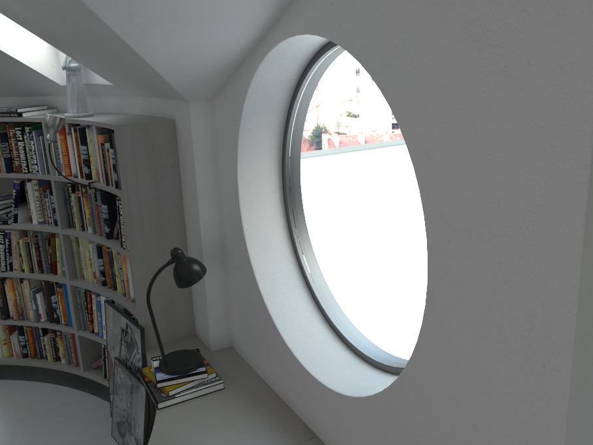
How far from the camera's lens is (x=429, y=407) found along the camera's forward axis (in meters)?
1.91

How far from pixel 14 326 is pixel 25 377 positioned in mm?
413

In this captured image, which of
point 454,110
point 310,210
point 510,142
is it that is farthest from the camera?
point 310,210

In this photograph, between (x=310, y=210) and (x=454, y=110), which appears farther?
(x=310, y=210)

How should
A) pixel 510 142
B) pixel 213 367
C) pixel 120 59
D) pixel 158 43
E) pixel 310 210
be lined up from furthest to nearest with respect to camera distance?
pixel 310 210, pixel 213 367, pixel 120 59, pixel 158 43, pixel 510 142

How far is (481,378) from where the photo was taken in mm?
1671

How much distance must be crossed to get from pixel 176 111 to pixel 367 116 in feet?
88.3

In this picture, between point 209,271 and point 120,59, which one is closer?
point 120,59

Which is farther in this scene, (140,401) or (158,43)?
(140,401)

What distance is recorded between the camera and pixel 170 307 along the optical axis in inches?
142

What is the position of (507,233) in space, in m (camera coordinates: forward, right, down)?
(1.49, 0.54, 0.03)

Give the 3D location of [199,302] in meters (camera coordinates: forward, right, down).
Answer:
(3.56, -0.59, 0.48)

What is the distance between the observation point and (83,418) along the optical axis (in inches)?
161

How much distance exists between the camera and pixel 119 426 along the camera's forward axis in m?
3.77

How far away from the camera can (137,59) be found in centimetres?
251

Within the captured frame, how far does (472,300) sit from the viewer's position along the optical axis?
1649 mm

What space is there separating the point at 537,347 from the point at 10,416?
390cm

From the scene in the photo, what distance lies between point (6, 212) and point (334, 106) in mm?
25764

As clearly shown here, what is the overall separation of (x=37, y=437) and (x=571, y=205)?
379 cm

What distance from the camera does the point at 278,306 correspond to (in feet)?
9.80

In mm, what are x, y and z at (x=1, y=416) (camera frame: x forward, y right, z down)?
(4146, -2092, 1379)

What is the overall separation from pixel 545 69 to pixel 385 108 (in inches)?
1140

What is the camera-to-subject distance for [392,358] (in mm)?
17724
